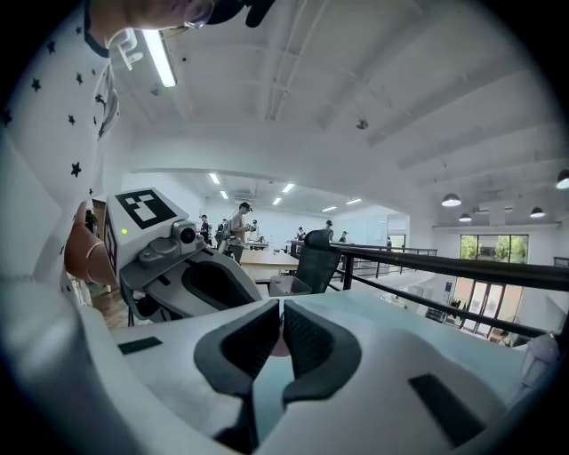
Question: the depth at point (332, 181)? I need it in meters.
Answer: 2.649 meters.

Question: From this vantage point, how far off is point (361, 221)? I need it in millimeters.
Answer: 4875 millimeters.

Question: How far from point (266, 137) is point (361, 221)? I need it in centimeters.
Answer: 450.9 centimeters.

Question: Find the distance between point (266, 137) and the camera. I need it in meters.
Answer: 2.224 meters.

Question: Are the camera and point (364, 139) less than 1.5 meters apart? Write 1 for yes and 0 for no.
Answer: 0

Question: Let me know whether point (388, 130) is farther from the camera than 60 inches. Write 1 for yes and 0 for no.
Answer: 1

